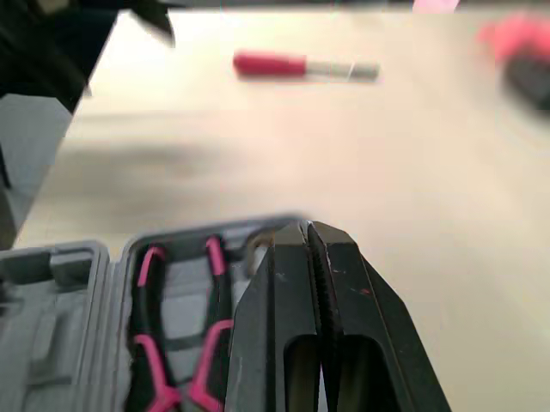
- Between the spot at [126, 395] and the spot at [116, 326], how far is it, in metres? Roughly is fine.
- 0.03 m
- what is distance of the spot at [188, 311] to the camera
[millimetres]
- 193 mm
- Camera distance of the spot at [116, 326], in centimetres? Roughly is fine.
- 18 cm
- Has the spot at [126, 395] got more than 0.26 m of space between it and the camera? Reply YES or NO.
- NO
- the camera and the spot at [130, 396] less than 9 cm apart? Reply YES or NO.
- NO
